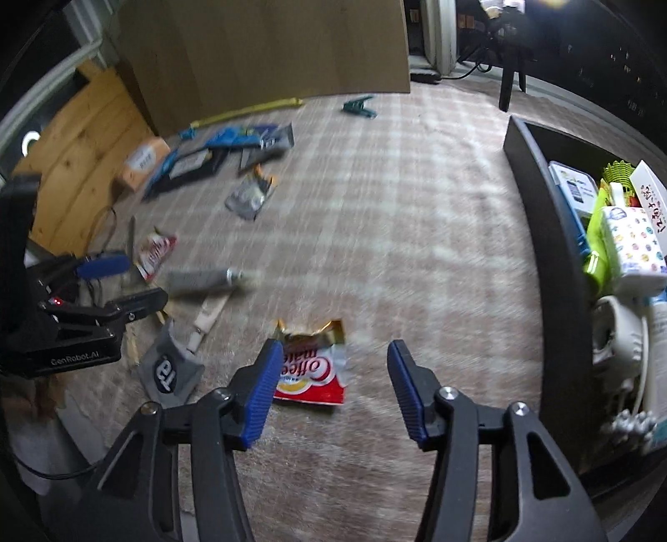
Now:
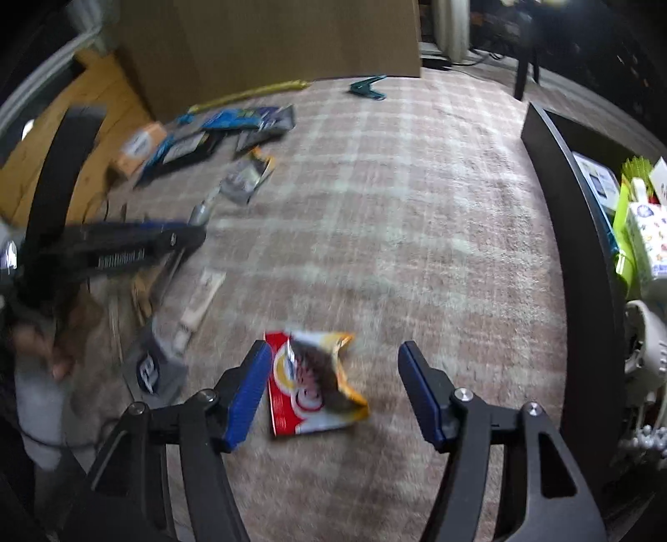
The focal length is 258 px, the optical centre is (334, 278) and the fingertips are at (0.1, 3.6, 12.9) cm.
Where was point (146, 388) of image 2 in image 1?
[164, 388]
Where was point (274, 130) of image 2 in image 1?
[274, 150]
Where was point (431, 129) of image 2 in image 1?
[418, 145]
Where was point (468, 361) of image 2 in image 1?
[449, 353]
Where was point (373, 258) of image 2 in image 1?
[366, 266]
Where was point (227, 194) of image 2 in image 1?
[235, 211]
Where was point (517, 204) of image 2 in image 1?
[496, 214]
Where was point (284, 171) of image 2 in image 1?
[286, 188]
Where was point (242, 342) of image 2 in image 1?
[254, 341]
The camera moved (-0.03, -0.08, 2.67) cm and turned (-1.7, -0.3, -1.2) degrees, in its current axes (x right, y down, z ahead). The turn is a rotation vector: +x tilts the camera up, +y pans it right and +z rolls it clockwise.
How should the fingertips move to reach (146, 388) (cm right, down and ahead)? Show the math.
Match in image 1: (164, 388)
Lens distortion: too large to triangulate
Depth ≈ 15.1 cm
Right of the camera ≈ -15.0 cm
Down from the camera ≈ 8.8 cm
Offset = (right, down, depth) - fingertips = (-15.0, 8.8, 15.1) - (0.1, 3.6, 12.9) = (-15.1, 5.2, 2.2) cm
Between the fingers? no
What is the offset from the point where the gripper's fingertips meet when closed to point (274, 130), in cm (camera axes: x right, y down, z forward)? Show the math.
Match in image 1: (274, 150)
Lens distortion: too large to triangulate
Depth ≈ 24.0 cm
Right of the camera ≈ -6.5 cm
Down from the camera ≈ -16.0 cm
Offset = (right, down, depth) - fingertips = (-6.5, -16.0, 24.0) - (0.1, 3.6, 12.9) = (-6.6, -19.6, 11.1) cm
Between the fingers? no
